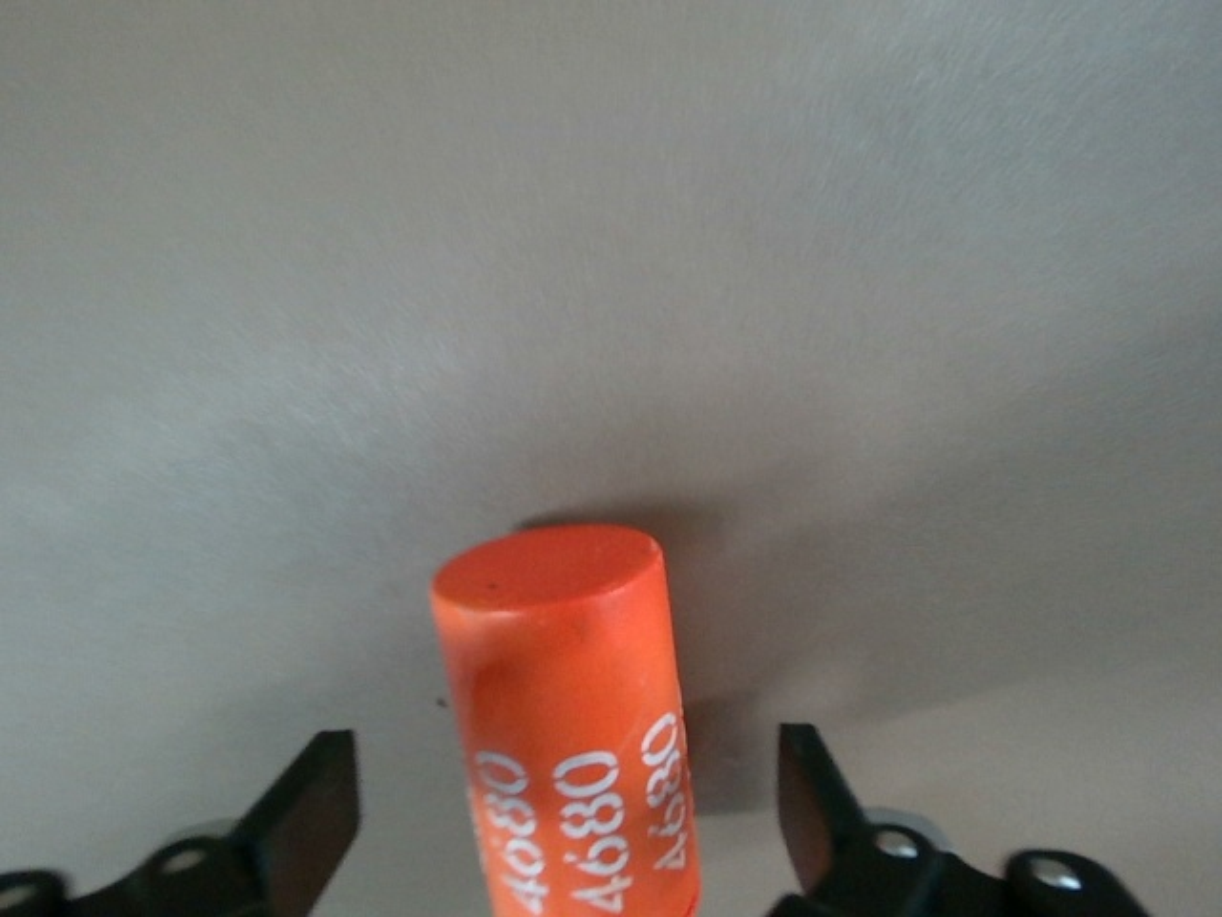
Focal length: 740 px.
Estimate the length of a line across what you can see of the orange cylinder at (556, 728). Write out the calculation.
Actual span ~ 4.2 cm
Opposite edges: (463, 741), (681, 713)
Span in pixels = sqrt((681 - 463)**2 + (741 - 713)**2) = 220 px
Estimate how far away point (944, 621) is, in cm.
16.1
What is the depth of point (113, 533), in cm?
18.1
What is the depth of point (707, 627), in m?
0.17
